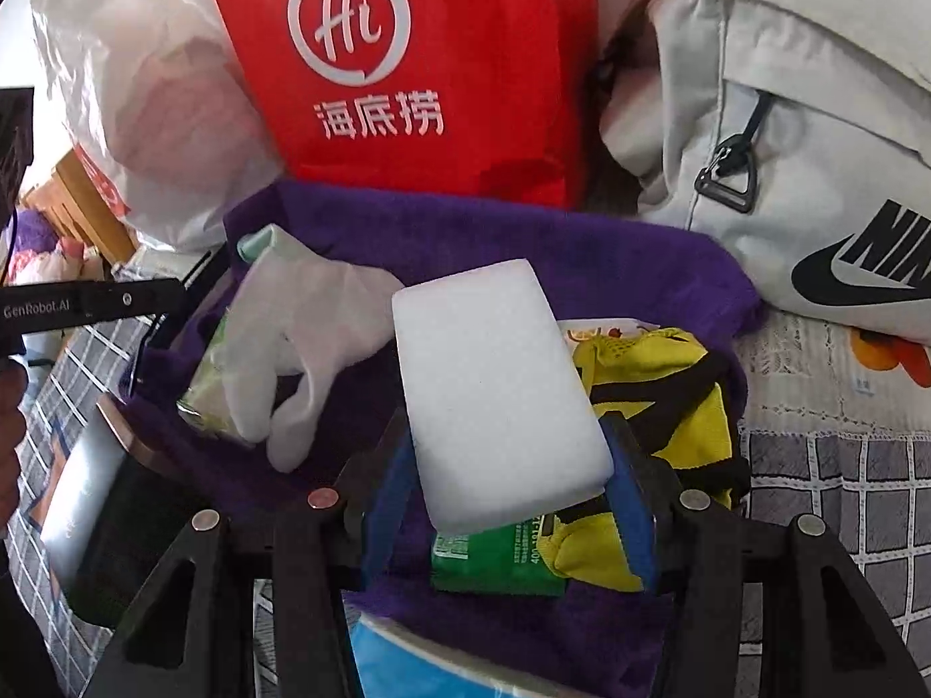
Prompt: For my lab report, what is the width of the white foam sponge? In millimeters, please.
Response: 50 millimetres

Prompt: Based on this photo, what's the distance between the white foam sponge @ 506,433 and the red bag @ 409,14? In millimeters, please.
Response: 197 millimetres

